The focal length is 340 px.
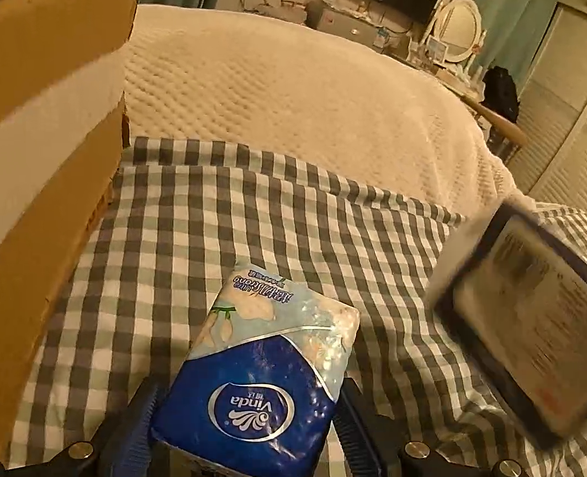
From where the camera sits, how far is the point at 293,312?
4.20 inches

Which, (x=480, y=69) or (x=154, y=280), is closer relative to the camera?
(x=154, y=280)

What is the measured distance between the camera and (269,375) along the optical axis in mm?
91

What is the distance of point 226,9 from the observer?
1648 millimetres

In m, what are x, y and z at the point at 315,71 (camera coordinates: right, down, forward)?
(0.028, -0.185, 0.344)

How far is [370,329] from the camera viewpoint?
19.8 centimetres

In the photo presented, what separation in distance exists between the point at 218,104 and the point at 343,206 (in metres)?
0.132

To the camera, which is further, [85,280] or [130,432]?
[85,280]

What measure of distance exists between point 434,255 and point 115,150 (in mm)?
248

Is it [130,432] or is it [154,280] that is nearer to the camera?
[130,432]

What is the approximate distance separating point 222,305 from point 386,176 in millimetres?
255

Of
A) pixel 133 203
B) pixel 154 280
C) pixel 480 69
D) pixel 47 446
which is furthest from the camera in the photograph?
pixel 480 69

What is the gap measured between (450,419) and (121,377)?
0.184 m

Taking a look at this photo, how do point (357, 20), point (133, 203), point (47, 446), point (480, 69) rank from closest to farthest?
point (47, 446), point (133, 203), point (357, 20), point (480, 69)

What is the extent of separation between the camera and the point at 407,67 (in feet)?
1.741

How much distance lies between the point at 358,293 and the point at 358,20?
1.798m

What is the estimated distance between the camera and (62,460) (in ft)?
0.168

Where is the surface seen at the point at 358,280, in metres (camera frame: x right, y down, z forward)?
(0.043, 0.027, 0.223)

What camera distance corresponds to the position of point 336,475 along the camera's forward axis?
128 mm

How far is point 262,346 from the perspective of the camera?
9.7cm

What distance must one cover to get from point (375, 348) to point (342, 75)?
31.2cm

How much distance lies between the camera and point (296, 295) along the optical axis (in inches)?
4.38

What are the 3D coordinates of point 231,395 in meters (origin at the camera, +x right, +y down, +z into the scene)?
(-0.016, 0.043, 0.084)
